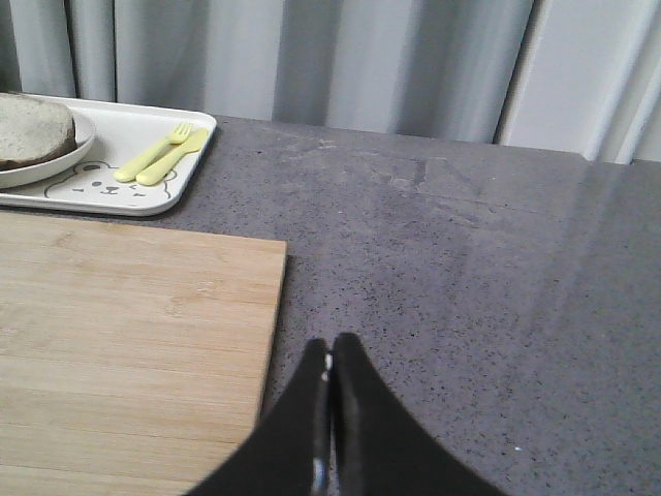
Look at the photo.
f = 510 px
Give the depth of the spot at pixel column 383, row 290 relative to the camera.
around 41.6 centimeters
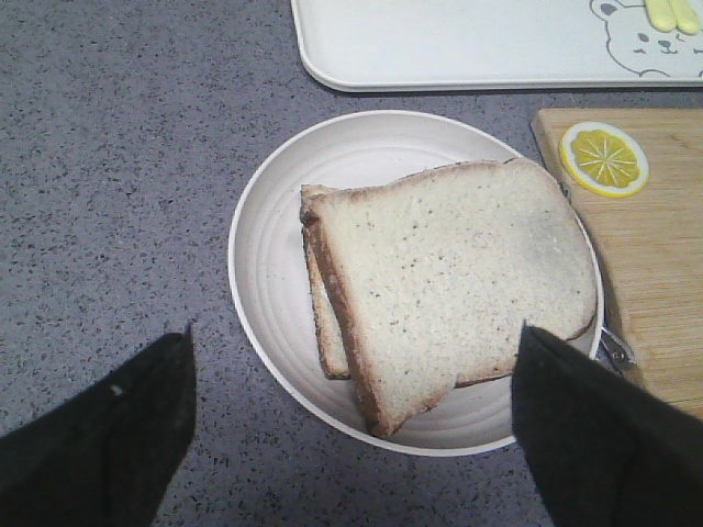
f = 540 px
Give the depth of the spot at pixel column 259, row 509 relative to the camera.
around 23.8 centimeters
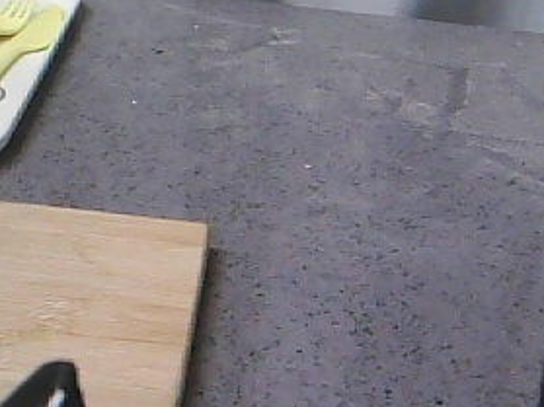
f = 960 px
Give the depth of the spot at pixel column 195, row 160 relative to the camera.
around 52.3 centimeters
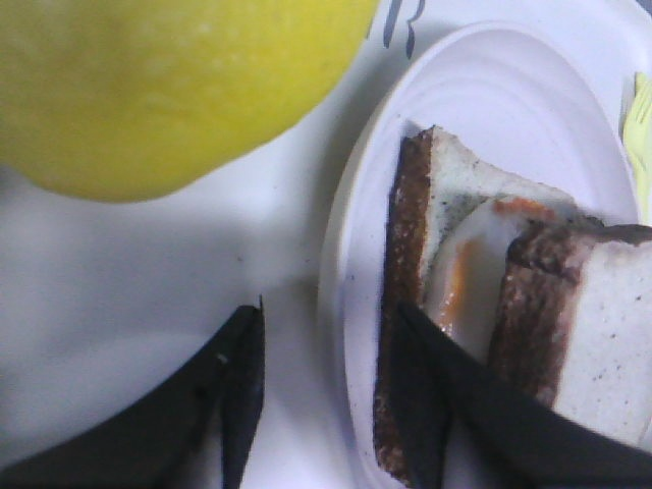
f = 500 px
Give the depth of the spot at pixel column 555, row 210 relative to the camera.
around 16.5 centimeters
